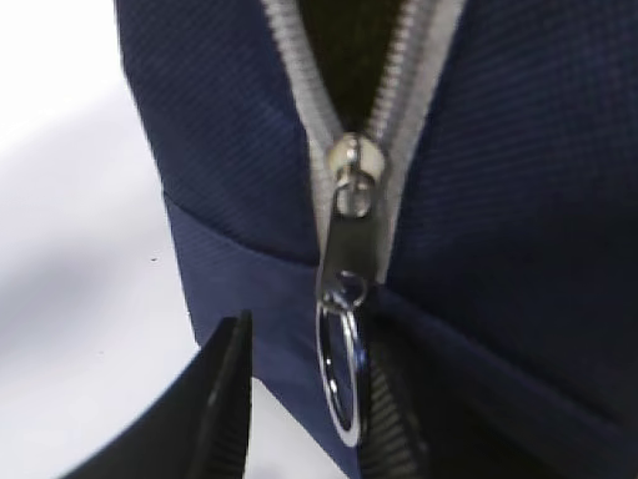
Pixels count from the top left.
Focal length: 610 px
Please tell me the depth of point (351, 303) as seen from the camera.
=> 108 millimeters
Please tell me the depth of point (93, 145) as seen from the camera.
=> 329 millimeters
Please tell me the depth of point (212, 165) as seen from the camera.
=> 115 millimeters
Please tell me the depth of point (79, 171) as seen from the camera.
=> 313 millimeters
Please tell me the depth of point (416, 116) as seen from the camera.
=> 84 millimeters
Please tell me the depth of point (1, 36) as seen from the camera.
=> 434 millimeters
